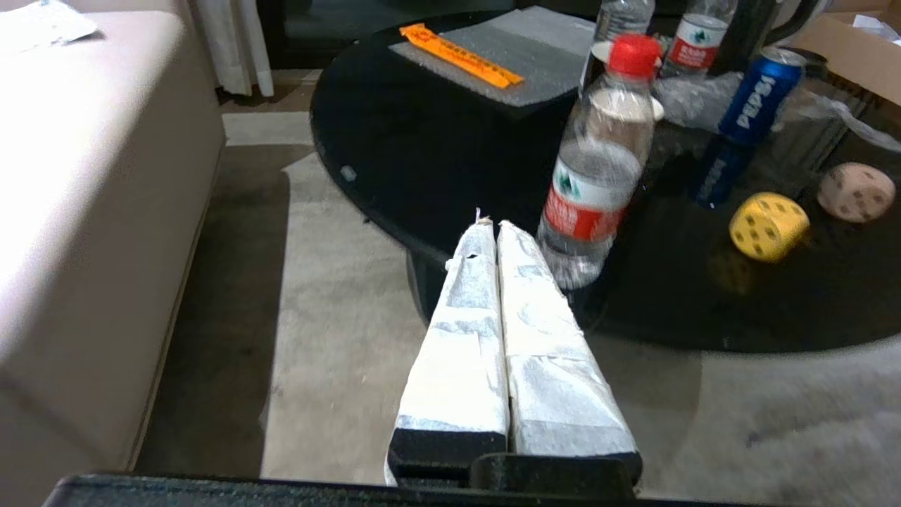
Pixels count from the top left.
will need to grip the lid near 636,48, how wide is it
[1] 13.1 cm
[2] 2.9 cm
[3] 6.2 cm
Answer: [2] 2.9 cm
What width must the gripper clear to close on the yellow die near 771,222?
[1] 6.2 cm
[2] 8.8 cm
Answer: [1] 6.2 cm
